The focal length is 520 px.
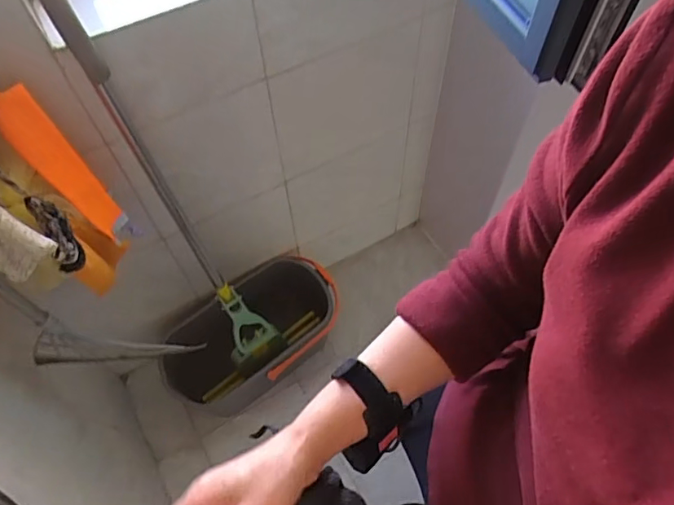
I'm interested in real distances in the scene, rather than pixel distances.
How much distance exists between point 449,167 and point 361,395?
1.191 metres

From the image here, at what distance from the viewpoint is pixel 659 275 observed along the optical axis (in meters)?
0.223

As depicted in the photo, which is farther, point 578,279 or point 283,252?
point 283,252

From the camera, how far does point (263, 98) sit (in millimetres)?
948

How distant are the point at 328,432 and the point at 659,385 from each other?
9.42 inches

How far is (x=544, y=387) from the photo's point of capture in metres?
0.290

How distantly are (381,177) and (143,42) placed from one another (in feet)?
2.211

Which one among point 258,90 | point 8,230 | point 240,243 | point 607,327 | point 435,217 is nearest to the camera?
point 607,327

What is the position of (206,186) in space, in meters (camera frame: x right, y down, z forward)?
(-0.254, -0.130, 1.006)

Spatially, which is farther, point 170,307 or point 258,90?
point 170,307

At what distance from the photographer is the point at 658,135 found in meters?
0.228

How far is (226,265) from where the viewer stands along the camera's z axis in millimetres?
1262

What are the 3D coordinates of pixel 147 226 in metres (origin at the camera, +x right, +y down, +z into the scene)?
(-0.384, -0.052, 1.050)

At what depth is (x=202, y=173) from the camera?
974 mm

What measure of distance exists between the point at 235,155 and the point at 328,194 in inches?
12.01

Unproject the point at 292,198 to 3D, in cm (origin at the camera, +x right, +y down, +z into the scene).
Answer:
(-10.5, -12.7, 120.6)

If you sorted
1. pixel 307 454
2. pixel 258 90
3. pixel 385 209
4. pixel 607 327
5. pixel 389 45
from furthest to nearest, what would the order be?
1. pixel 385 209
2. pixel 389 45
3. pixel 258 90
4. pixel 307 454
5. pixel 607 327

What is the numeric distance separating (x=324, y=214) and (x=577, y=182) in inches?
41.60

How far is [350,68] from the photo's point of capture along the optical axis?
1.008 meters

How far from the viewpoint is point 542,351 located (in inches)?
11.71

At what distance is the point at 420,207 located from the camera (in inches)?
60.97

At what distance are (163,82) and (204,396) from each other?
0.722 m

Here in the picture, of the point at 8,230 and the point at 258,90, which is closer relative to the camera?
the point at 8,230
